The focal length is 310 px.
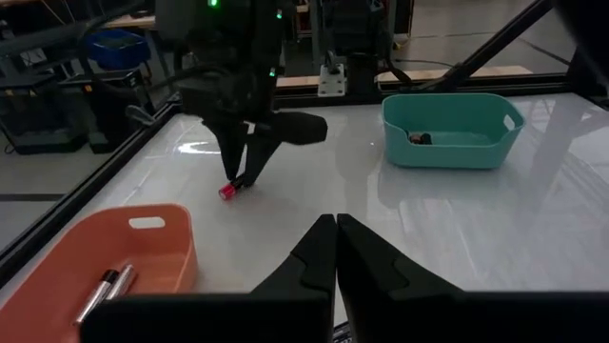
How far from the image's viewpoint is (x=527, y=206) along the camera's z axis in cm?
32.0

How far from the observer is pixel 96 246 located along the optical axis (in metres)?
0.279

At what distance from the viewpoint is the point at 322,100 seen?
570mm

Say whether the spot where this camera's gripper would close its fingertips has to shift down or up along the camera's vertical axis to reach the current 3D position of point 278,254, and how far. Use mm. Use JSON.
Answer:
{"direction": "down", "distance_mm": 58}

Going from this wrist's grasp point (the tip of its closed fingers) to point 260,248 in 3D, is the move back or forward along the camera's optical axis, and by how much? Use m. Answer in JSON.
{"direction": "forward", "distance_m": 0.196}

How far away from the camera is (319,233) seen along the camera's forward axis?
0.086 m

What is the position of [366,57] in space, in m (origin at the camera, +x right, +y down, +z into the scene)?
(0.104, -0.201, 0.530)

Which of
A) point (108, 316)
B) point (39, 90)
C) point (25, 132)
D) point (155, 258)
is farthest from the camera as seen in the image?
point (25, 132)

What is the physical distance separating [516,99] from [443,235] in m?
0.376

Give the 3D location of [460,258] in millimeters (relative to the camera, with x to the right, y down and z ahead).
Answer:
(138, 76, 276)

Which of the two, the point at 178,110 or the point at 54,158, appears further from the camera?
the point at 54,158

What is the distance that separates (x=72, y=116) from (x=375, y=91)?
262.9 cm

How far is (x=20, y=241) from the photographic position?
320 millimetres

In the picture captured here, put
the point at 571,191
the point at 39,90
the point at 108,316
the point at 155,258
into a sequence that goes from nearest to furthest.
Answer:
the point at 108,316 < the point at 155,258 < the point at 571,191 < the point at 39,90

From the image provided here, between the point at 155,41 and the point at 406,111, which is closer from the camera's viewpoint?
the point at 406,111

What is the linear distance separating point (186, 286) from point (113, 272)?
77mm

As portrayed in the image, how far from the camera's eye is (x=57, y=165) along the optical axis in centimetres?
220.2

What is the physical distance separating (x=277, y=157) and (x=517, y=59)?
11.323 ft

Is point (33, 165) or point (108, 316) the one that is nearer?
point (108, 316)

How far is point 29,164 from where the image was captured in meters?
2.250

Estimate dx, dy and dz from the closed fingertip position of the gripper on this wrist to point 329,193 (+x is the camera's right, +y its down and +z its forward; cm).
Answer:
(1.7, 0.4, 25.5)

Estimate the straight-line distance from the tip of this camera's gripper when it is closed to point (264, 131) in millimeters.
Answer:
222

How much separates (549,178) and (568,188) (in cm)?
2.1

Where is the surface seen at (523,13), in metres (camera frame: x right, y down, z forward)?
(0.336, -0.248, 0.472)

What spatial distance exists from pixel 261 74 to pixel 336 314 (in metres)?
0.227

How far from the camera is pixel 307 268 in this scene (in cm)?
6.6

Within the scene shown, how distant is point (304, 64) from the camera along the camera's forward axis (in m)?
3.255
